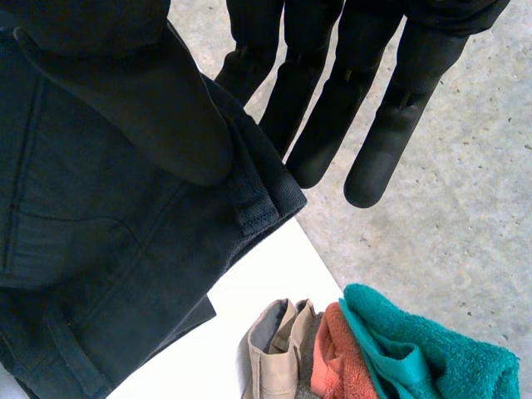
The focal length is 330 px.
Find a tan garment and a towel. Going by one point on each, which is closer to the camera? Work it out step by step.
Tan garment: pixel (278, 336), depth ≈ 42.0 cm
Towel: pixel (341, 373), depth ≈ 30.8 cm
Compare the depths: 30.8 < 42.0
Answer: towel
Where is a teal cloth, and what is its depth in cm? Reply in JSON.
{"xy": [416, 359], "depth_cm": 25.7}
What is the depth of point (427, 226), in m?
0.66
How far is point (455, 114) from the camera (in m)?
0.60
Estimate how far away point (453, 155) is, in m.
0.62
